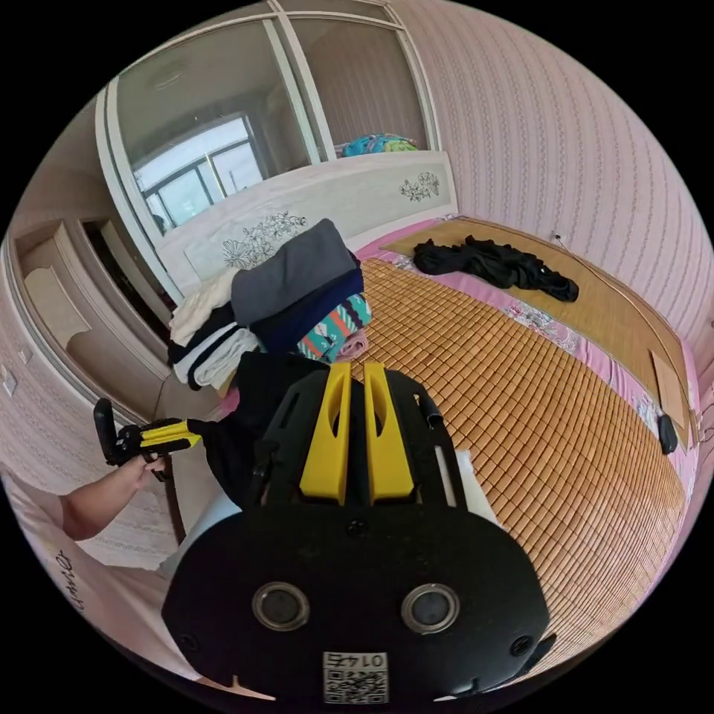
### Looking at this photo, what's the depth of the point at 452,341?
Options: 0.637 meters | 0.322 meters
0.637 meters

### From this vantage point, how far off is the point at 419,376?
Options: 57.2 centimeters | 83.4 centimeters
57.2 centimeters

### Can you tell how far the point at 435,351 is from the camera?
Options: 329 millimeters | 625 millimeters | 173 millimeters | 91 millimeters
625 millimeters

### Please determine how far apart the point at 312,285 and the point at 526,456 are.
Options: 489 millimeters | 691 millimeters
691 millimeters

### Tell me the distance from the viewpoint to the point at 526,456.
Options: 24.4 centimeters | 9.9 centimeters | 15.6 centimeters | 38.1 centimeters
38.1 centimeters

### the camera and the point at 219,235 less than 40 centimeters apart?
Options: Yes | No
No

